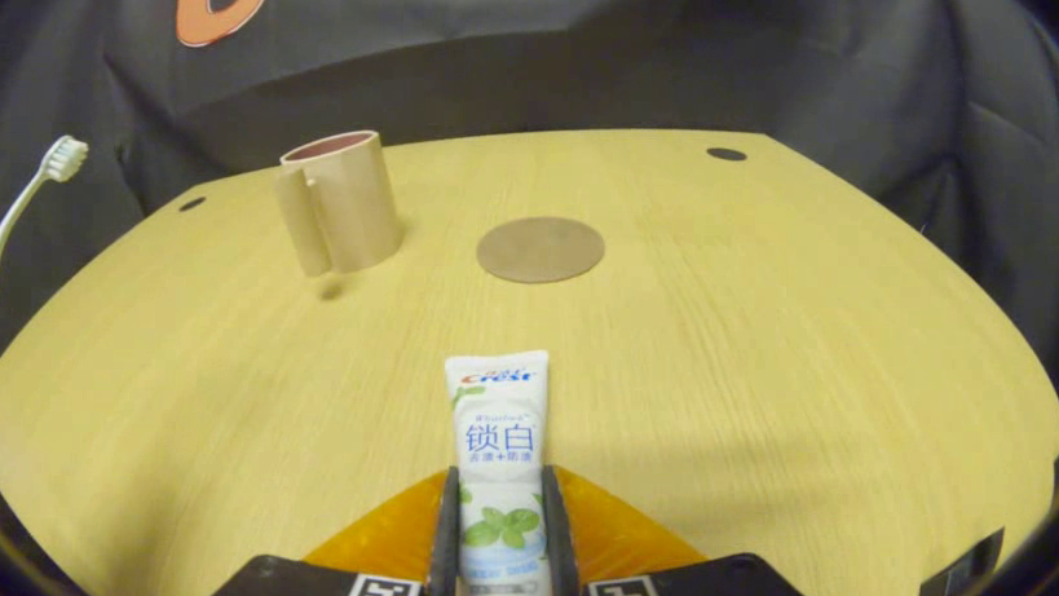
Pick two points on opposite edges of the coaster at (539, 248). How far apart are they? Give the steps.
Physical size ~ 9.9 cm
Edges: (476, 250), (604, 250)
Size in the image = 604 - 476 = 128 px
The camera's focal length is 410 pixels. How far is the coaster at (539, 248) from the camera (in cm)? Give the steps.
Distance from the camera = focal length * physical size / size in the image = 410 * 9.9 / 128 = 31.7 cm
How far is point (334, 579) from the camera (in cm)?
6.1
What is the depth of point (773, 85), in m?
0.48
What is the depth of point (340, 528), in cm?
13.7
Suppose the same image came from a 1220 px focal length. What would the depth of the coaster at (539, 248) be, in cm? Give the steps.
Distance from the camera = focal length * physical size / size in the image = 1220 * 9.9 / 128 = 94.4 cm
